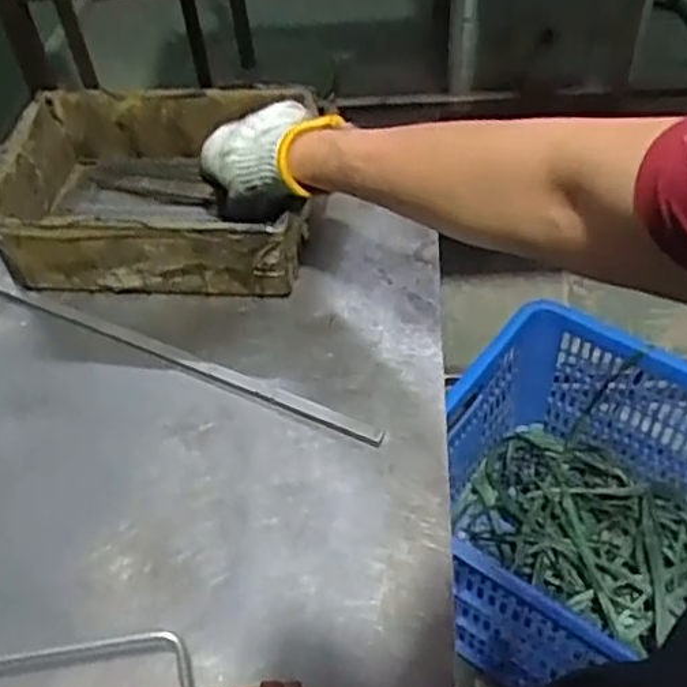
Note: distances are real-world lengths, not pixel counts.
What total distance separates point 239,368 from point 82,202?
232 mm

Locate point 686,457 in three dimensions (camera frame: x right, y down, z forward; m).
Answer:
(0.486, 0.162, 1.159)

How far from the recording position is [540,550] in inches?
45.00

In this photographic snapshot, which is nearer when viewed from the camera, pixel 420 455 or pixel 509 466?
pixel 420 455

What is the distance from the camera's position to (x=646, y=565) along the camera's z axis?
109.4cm

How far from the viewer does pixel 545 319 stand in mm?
1098

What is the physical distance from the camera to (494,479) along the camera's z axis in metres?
1.26

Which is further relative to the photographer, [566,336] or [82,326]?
[566,336]

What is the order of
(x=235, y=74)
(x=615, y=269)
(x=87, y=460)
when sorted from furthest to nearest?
(x=235, y=74), (x=87, y=460), (x=615, y=269)

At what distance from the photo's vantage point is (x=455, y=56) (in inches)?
65.63

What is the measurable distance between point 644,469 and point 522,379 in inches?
9.49

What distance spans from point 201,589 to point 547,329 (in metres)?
0.76

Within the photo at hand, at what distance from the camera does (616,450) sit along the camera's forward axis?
4.118 ft

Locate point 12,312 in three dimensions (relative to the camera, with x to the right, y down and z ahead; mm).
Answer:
(-253, -23, 608)

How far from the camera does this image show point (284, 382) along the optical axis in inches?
21.89

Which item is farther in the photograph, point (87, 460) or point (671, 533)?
point (671, 533)

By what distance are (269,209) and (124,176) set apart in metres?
0.20

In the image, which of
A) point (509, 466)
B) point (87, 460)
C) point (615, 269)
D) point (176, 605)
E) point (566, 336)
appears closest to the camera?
point (615, 269)

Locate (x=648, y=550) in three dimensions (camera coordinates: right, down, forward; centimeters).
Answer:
(41.5, 28.2, 111.2)

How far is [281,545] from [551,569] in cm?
74.6

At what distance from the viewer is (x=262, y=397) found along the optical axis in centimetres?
55.6

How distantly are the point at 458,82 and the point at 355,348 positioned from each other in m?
1.39

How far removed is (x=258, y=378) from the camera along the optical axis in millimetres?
561
